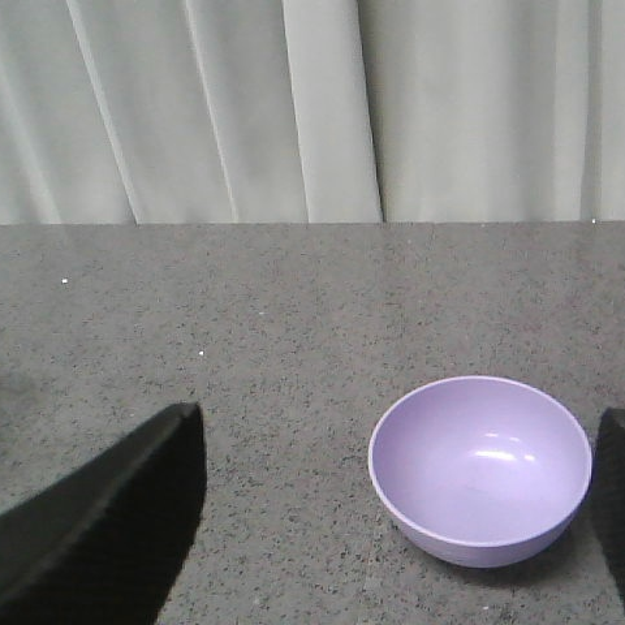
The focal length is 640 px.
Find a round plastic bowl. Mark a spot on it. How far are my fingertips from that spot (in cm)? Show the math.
Where the fingertips would meet: at (404, 452), depth ~ 12.0 cm
Round plastic bowl: at (482, 469), depth ~ 43.3 cm
Forward = object depth - fingertip depth = 43.3 - 12.0 = 31.3 cm
Right of the fingertips ~ 5.2 cm
Down from the fingertips ~ 8.9 cm
Total distance = sqrt(forward**2 + right**2 + down**2) = sqrt(31.3**2 + 5.2**2 + 8.9**2) = 33.0 cm
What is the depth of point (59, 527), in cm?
7.5
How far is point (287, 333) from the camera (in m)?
0.615
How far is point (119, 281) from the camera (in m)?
0.724
